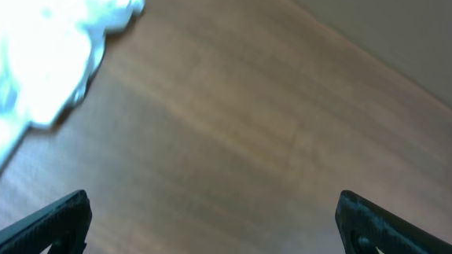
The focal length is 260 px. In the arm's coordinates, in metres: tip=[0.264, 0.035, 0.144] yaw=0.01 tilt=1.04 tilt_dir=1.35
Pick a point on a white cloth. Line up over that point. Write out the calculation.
White cloth: at (41, 14)
Going straight down, the gripper lands at: (149, 239)
Error right in the picture ≈ -0.136 m
Error up in the picture ≈ 0.188 m
Picture right, in the arm's axes = (cos(yaw), sin(yaw)) = (cos(0.01), sin(0.01)) = (1.000, 0.010)
Picture up, in the arm's axes = (-sin(yaw), cos(yaw)) = (-0.010, 1.000)
Move = error right * picture right + error up * picture up = -0.136 * (1.000, 0.010) + 0.188 * (-0.010, 1.000) = (-0.138, 0.187) m
Goal = tip + move = (0.264, 0.035) + (-0.138, 0.187) = (0.126, 0.222) m
Length of the move = sqrt((-0.138)^2 + 0.187^2) = 0.232 m
Lined up already (within 0.02 m)? 0.232 >= 0.02, so no
